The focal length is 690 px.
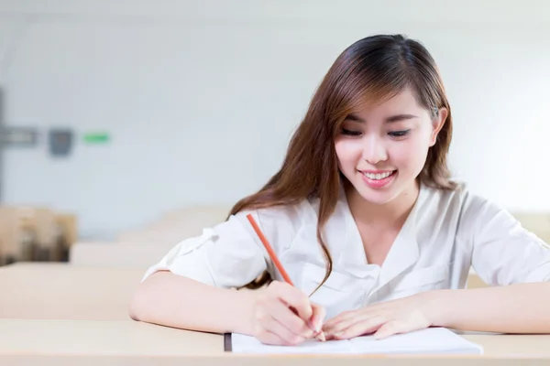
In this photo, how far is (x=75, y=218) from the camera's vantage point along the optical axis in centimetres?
404

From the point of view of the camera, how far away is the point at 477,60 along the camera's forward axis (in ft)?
14.3

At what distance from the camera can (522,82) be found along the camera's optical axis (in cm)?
439

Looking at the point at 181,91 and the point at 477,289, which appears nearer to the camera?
the point at 477,289

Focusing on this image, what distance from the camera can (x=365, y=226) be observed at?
1.44 metres

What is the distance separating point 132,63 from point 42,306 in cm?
314

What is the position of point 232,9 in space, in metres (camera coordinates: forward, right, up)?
(4.36, -0.27, 1.10)

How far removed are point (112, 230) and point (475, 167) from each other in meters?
2.36

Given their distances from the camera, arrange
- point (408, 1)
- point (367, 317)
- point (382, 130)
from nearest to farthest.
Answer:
point (367, 317) → point (382, 130) → point (408, 1)

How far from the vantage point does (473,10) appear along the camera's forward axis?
436cm

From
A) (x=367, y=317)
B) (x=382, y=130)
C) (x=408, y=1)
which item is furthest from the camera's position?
(x=408, y=1)

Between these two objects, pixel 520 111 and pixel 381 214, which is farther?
pixel 520 111

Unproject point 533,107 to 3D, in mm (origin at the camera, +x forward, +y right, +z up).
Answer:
(4395, 1650, 484)

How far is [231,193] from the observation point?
4.42 metres

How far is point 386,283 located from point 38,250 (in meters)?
2.97

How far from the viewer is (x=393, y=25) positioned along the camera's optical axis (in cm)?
437

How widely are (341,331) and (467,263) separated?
22.2 inches

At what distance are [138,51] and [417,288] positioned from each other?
133 inches

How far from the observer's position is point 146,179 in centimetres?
442

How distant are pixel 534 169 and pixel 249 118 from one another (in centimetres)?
186

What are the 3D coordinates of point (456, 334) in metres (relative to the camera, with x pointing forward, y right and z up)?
(0.99, 0.26, -0.22)

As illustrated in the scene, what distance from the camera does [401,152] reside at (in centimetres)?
124

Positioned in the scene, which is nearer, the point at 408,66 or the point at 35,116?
the point at 408,66
